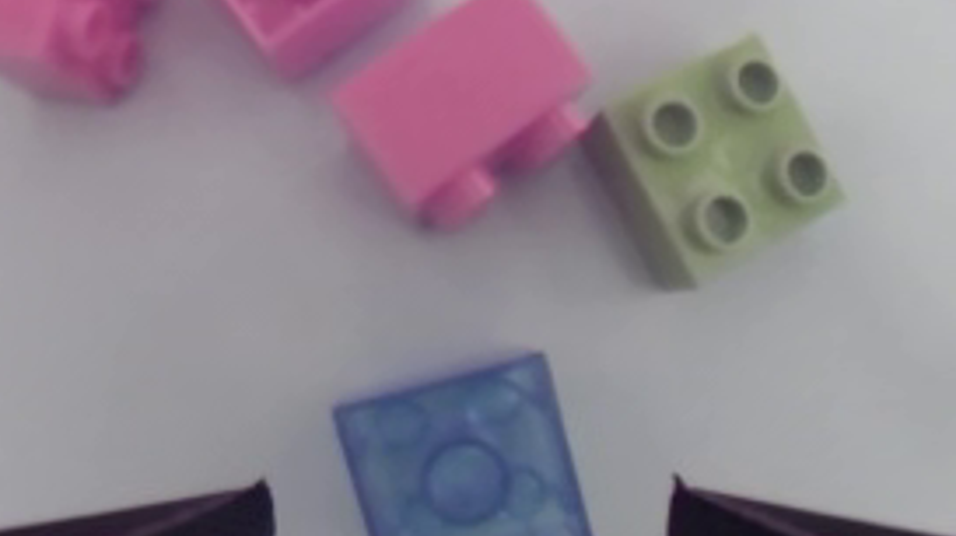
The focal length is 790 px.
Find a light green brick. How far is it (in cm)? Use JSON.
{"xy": [705, 152], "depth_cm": 11.7}
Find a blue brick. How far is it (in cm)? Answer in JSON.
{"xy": [456, 450], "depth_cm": 11.3}
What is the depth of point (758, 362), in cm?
13.7
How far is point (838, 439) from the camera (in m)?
0.137
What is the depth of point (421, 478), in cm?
11.3
